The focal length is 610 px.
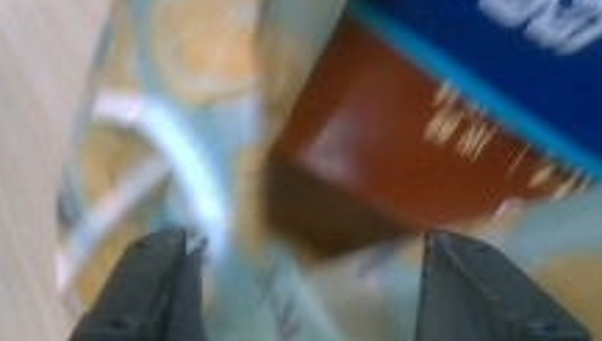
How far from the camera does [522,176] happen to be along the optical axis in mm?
161

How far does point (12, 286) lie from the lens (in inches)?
8.27

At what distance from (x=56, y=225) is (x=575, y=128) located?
17.6 centimetres

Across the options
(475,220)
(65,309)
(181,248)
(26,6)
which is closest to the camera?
(181,248)

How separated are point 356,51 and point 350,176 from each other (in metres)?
0.038

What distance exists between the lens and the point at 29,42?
10.93 inches

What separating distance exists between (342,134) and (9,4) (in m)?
0.209

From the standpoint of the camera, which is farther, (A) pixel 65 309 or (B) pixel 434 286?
(A) pixel 65 309

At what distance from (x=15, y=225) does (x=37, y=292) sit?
0.032m

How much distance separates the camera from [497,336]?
7.7 cm

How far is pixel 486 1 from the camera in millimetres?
177

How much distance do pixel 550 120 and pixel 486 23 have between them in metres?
0.033

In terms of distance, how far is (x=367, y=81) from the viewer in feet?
0.583

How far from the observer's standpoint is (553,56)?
6.63 inches

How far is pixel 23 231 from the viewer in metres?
0.222

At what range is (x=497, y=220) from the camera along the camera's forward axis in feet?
0.518

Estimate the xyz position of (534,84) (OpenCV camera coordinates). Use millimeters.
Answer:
(61, -22, 167)

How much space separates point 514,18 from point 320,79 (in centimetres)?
5.5

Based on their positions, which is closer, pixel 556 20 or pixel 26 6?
pixel 556 20

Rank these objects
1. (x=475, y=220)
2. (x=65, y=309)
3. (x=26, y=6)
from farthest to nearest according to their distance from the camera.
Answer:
(x=26, y=6)
(x=65, y=309)
(x=475, y=220)

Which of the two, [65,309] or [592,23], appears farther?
[65,309]

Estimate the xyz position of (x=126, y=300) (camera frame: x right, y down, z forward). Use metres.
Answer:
(-0.023, 0.017, 0.075)

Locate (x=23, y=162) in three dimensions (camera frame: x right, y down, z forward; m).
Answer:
(-0.114, -0.004, 0.240)
